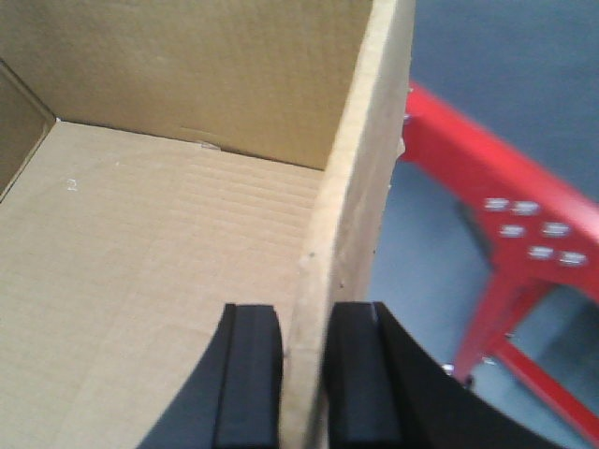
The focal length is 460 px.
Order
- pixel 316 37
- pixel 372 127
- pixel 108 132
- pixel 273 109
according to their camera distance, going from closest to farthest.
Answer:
pixel 372 127
pixel 316 37
pixel 273 109
pixel 108 132

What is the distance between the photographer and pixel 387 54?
128 mm

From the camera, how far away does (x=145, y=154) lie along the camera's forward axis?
0.355 meters

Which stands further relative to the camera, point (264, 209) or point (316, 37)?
point (264, 209)

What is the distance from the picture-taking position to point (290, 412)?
0.084m

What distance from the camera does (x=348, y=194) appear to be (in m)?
0.106

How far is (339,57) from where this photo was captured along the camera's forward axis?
0.235 meters

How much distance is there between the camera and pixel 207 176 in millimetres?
340

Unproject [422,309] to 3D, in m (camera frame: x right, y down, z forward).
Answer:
(0.303, 0.246, 1.144)

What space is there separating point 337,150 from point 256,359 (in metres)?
0.050

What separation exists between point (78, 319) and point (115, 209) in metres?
0.081

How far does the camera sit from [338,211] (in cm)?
10.1

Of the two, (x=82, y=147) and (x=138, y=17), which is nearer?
(x=138, y=17)

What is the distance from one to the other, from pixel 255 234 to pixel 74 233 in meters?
0.133

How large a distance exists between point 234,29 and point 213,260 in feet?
0.479

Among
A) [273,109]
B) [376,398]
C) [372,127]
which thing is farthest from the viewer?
[273,109]

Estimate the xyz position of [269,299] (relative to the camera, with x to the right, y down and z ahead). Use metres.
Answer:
(-0.019, 0.056, 0.288)

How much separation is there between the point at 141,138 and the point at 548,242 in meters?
0.414

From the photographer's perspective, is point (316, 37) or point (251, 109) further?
point (251, 109)

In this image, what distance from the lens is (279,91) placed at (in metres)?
0.275

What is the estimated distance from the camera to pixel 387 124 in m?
0.156

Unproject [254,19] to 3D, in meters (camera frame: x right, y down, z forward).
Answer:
(-0.023, -0.096, 0.233)

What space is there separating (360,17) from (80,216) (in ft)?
0.812
